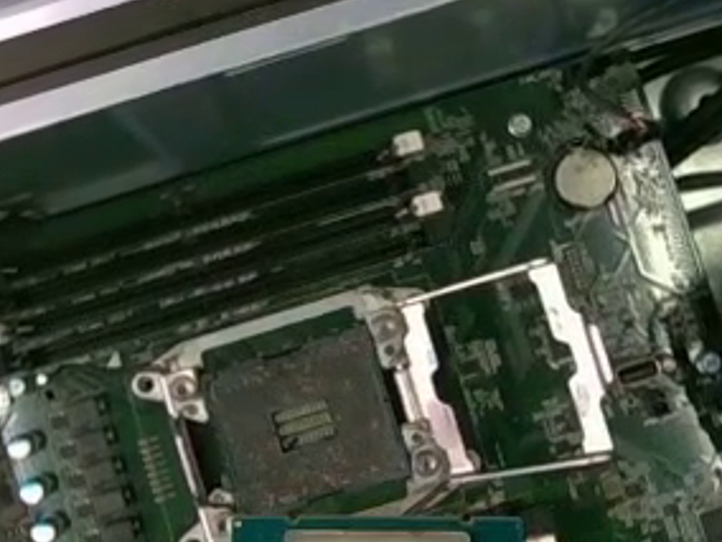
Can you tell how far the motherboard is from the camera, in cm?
33.8 cm.
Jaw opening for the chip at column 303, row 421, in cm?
5.8 cm.
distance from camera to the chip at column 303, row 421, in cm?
33.4 cm.
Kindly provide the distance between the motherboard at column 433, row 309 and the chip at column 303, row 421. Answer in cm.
5.7 cm.
